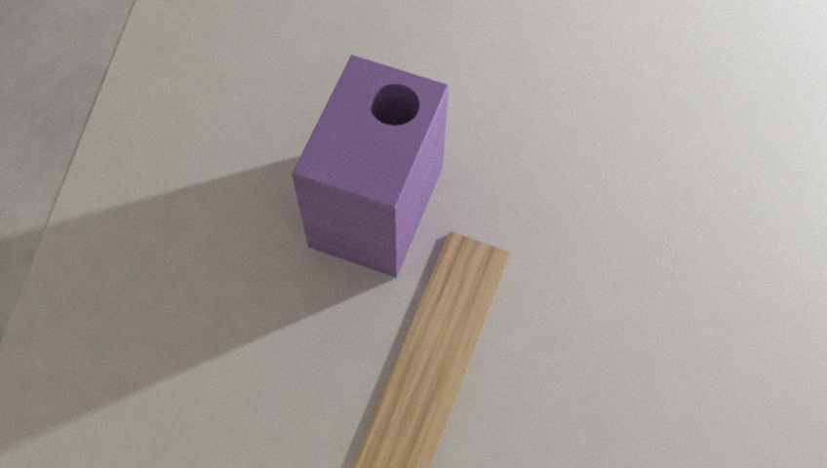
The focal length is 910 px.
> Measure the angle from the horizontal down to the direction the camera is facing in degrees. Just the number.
64
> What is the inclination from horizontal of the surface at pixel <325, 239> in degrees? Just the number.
90
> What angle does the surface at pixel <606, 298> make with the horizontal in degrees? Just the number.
0
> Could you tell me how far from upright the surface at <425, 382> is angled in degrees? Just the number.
90
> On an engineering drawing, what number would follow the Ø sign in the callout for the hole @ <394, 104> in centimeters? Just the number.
2
